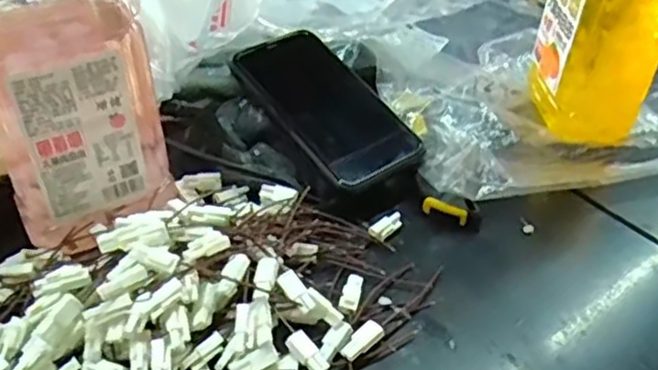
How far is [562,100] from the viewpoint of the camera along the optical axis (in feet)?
1.703

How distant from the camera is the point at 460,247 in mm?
448

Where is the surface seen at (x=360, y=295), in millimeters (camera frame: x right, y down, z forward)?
(18, 65, 398)

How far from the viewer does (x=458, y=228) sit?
457mm

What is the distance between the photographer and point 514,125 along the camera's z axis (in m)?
0.519

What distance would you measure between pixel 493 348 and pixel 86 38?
290 millimetres

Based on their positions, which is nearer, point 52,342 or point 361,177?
point 52,342

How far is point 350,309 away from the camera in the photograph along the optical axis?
0.390m

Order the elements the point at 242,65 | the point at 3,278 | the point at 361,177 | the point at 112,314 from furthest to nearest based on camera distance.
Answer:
1. the point at 242,65
2. the point at 361,177
3. the point at 3,278
4. the point at 112,314

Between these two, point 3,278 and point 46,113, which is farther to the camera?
point 3,278

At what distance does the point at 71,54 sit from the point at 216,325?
0.169m

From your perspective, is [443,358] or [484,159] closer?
[443,358]

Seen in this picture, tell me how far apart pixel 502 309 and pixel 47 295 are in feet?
0.863

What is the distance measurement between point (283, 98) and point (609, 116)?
0.246 meters

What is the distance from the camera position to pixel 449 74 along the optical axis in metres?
0.542

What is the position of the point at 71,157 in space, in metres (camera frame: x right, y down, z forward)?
(-0.145, -0.016, 0.385)

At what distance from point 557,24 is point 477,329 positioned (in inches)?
9.73

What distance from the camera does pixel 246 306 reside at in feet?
1.174

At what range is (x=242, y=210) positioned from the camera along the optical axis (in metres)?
0.447

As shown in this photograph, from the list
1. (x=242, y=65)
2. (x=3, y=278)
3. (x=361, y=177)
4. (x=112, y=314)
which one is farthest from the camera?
(x=242, y=65)

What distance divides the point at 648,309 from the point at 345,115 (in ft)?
0.754

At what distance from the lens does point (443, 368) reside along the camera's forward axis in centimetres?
37.5

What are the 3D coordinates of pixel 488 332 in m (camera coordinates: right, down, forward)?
(0.093, 0.086, 0.395)
